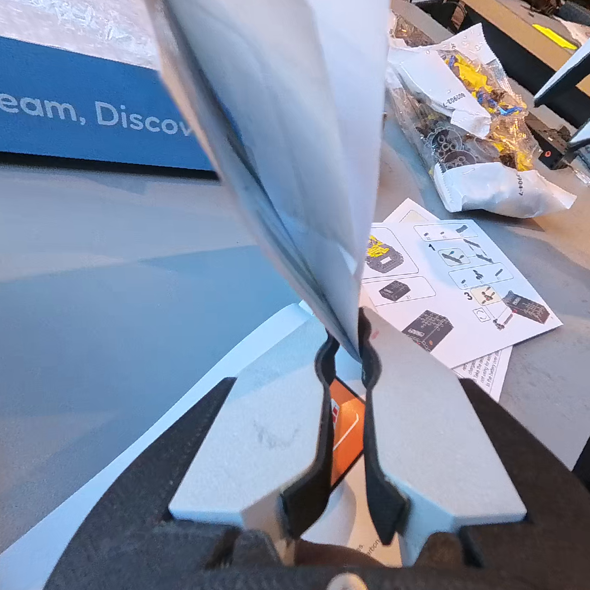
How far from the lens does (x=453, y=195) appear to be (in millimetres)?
330

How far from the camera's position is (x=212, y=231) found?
24.3 centimetres

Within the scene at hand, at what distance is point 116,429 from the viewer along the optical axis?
154mm

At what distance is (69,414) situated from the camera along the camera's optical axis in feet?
0.507

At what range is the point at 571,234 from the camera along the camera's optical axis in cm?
39.1

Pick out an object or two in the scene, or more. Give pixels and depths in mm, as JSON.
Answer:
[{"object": "instruction booklet", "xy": [282, 97], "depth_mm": 60}]

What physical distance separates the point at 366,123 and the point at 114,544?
0.079 metres

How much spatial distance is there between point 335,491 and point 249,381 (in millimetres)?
88

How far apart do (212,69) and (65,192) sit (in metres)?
0.206

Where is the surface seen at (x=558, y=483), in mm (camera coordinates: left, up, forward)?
(-50, -36, 58)

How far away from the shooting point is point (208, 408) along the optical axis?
0.286 feet

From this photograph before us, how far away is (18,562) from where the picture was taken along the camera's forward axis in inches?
4.76

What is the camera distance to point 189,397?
0.552 ft

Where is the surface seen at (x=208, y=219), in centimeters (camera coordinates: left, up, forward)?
(5.1, 4.4, 24.8)
